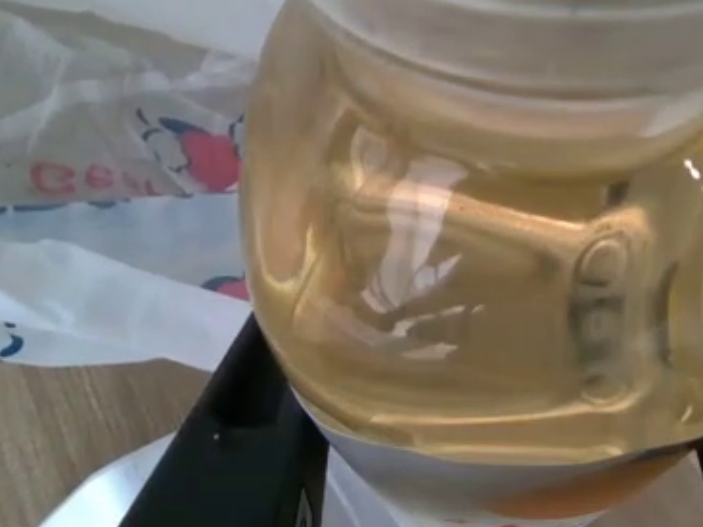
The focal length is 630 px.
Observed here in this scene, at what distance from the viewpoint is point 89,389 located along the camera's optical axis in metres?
0.23

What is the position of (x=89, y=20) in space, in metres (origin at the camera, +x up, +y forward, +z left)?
(0.100, 0.273, 0.106)

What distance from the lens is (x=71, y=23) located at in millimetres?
270

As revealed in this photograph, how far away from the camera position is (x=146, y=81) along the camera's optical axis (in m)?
0.30

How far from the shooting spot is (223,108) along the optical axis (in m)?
0.30

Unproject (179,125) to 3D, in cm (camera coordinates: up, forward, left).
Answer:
(6.3, 29.7, 7.6)

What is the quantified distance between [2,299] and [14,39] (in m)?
0.17

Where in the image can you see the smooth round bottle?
(541,307)

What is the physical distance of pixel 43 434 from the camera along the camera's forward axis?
0.21 metres

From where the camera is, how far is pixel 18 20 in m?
0.26

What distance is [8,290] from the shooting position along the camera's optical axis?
0.13m

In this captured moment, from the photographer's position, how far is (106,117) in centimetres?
27.9
